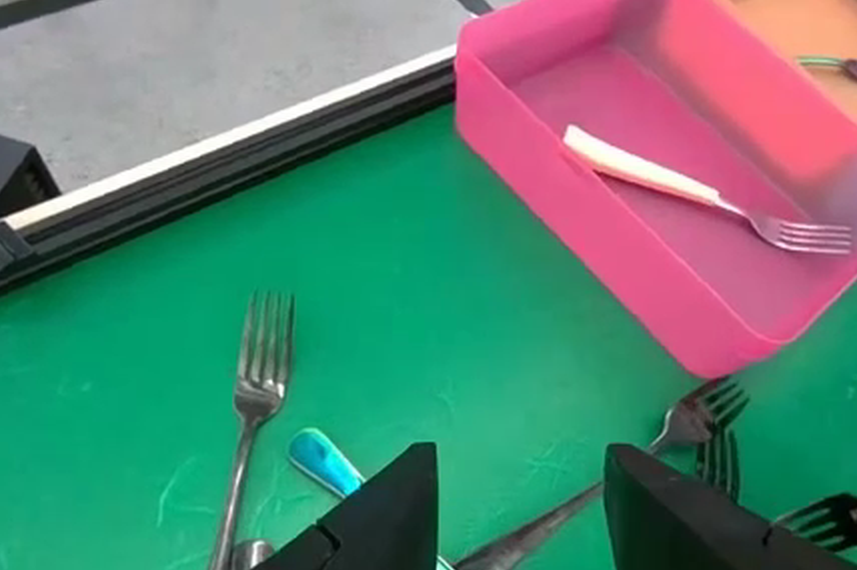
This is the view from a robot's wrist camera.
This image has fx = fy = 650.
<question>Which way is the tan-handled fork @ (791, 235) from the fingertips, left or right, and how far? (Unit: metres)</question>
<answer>right 0.211</answer>
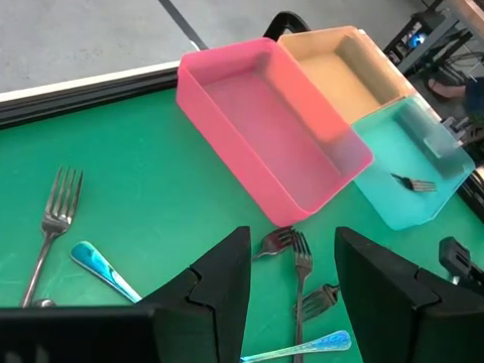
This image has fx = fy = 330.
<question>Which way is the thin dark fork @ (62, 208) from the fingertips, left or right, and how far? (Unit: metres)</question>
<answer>left 0.207</answer>
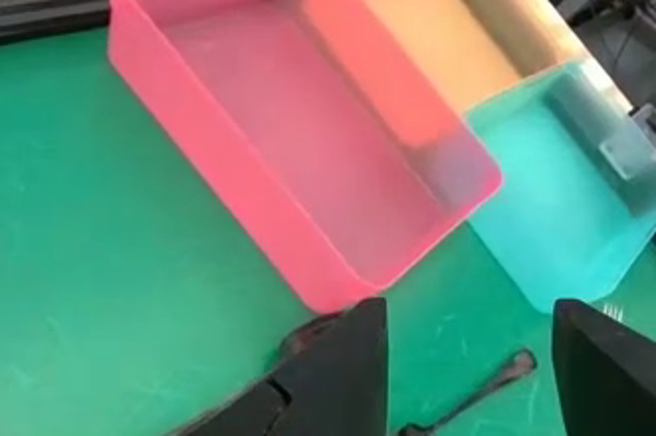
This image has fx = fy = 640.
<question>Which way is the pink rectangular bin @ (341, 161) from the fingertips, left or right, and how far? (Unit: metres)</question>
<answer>left 0.067</answer>
